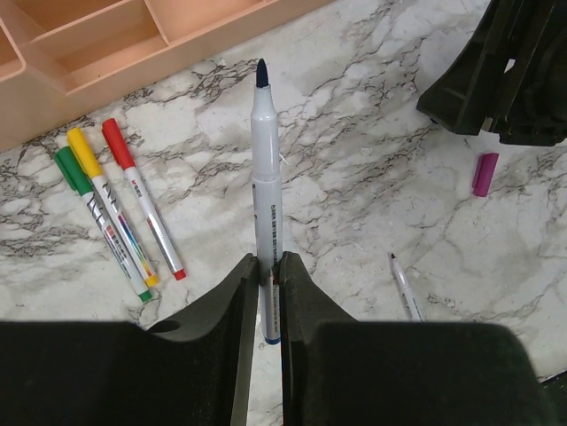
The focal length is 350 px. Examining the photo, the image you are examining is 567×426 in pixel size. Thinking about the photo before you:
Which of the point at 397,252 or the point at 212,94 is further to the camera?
the point at 397,252

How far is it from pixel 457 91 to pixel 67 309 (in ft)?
1.17

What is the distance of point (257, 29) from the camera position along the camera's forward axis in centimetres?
28.9

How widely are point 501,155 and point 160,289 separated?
33.8cm

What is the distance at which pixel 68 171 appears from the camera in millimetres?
276

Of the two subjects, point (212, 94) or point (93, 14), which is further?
point (212, 94)

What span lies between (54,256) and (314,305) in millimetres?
280

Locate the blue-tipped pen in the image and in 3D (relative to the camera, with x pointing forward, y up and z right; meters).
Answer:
(265, 169), at (0.111, 0.016, -0.007)

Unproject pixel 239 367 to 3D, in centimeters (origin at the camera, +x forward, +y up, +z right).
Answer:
(8.5, -3.7, -1.2)

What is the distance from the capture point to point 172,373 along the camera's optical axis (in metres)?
0.04

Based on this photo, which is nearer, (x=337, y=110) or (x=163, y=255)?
(x=163, y=255)

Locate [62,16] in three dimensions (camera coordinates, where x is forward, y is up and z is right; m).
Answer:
(0.252, 0.147, -0.165)

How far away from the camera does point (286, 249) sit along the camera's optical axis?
0.31m

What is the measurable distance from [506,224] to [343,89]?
203 millimetres

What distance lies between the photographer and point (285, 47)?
303mm

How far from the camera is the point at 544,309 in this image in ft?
1.11

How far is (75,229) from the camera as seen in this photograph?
287mm

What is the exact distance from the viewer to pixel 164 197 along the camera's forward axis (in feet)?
0.97
